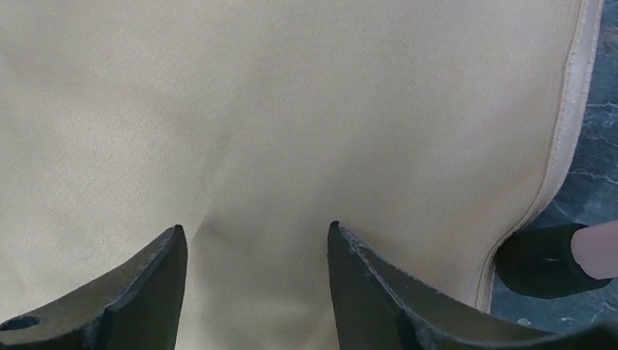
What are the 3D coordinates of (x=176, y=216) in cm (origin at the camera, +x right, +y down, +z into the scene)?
(-4.8, 1.5, 16.0)

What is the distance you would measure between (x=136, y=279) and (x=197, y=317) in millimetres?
70

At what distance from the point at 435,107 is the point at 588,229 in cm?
5.6

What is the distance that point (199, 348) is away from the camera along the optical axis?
0.158 meters

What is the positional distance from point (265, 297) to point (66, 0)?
0.436ft

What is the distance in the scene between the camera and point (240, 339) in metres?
0.157

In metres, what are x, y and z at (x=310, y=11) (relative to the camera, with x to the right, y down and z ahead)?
(0.000, -0.056, 0.159)

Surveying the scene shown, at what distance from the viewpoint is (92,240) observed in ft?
0.531

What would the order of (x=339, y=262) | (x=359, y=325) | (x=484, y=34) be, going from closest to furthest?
(x=359, y=325) → (x=339, y=262) → (x=484, y=34)

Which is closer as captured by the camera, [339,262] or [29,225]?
[339,262]

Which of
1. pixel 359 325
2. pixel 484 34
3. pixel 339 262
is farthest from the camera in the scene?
pixel 484 34

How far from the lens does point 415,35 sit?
155 millimetres

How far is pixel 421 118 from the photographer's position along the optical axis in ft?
0.505

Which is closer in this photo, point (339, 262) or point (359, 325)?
point (359, 325)

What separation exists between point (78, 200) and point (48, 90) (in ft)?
0.144

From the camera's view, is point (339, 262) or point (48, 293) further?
point (48, 293)

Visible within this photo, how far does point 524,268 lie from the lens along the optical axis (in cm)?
13.6

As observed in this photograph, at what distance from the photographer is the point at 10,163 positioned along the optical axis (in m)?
0.165

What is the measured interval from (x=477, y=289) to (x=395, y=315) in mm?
80

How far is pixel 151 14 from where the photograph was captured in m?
0.163

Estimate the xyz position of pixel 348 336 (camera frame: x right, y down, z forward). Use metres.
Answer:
(0.010, 0.042, 0.120)

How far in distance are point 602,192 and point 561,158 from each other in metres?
0.016

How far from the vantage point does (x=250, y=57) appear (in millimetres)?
160
